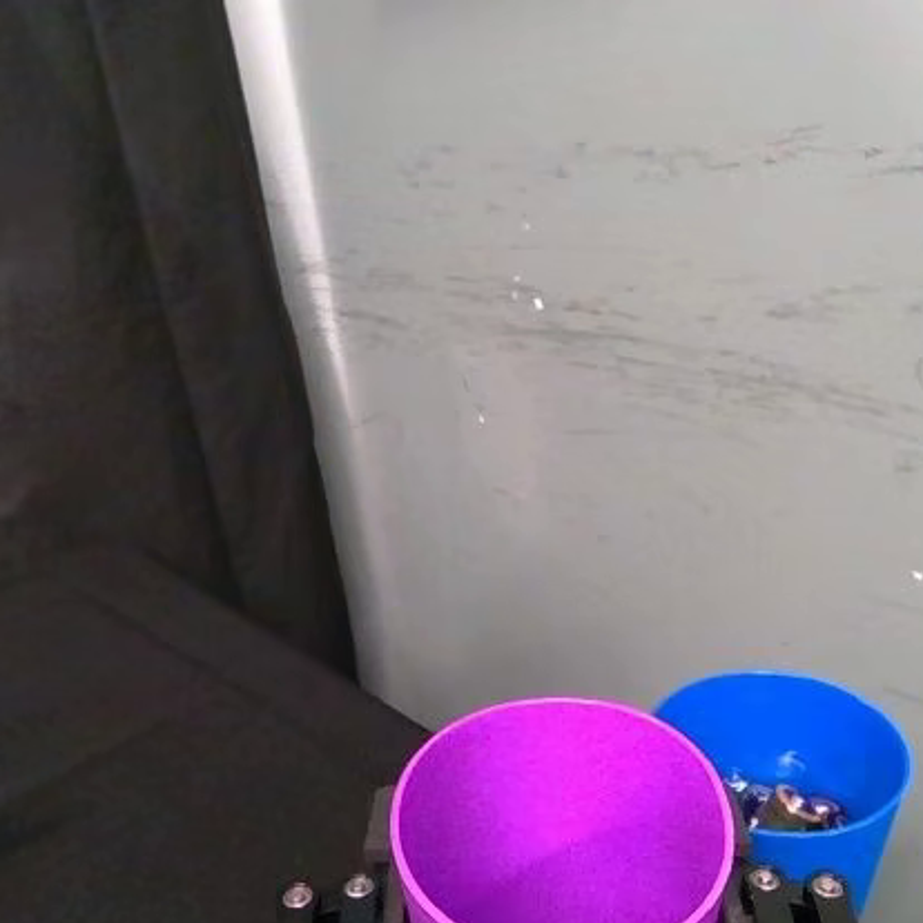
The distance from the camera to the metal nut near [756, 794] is 227 mm.
